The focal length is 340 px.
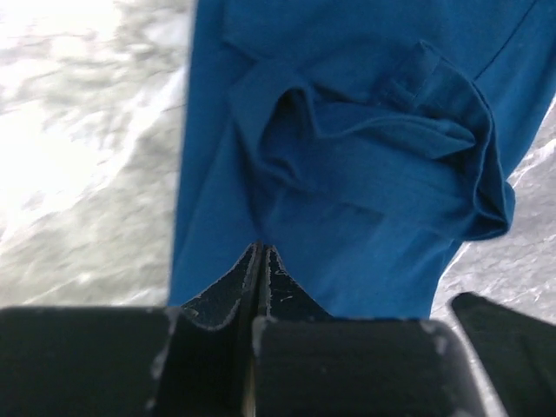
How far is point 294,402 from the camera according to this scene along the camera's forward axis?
0.095ft

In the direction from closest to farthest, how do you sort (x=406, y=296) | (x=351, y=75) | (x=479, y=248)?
(x=351, y=75) → (x=406, y=296) → (x=479, y=248)

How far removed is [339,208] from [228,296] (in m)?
0.123

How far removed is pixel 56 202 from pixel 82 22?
8.3 cm

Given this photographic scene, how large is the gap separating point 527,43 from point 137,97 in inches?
8.55

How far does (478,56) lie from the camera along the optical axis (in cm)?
18.9

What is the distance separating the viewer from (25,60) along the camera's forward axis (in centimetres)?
13.5

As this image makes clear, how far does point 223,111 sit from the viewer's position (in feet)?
0.540

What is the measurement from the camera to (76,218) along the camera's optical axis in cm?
17.0

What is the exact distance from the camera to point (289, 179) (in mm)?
154

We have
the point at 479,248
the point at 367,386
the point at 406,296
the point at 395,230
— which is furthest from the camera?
the point at 479,248

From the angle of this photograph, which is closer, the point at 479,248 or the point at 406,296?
the point at 406,296

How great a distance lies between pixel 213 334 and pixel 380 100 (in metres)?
0.153

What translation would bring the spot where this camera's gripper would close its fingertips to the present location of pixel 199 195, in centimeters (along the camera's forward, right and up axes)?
(3.3, -3.5, 2.6)

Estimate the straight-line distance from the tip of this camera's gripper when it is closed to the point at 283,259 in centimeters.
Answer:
5.6

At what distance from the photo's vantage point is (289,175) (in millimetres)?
152

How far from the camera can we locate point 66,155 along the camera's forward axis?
0.155 meters

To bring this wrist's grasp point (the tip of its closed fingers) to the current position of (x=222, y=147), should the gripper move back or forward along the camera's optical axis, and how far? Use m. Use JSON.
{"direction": "forward", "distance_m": 0.022}

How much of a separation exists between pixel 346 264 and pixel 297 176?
89 mm

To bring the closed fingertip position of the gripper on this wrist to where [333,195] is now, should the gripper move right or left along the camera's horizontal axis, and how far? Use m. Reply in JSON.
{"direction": "right", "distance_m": 0.034}

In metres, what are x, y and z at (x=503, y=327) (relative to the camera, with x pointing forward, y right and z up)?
(0.168, 0.113, -0.058)

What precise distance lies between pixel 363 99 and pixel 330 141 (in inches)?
1.33

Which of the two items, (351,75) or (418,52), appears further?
(351,75)

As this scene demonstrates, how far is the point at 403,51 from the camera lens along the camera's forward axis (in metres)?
0.170

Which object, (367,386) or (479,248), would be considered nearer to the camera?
(367,386)

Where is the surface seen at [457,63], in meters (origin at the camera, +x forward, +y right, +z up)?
(0.184, 0.099, 0.080)

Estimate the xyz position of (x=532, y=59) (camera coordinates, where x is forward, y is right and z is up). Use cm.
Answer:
(19.9, 15.1, 8.9)
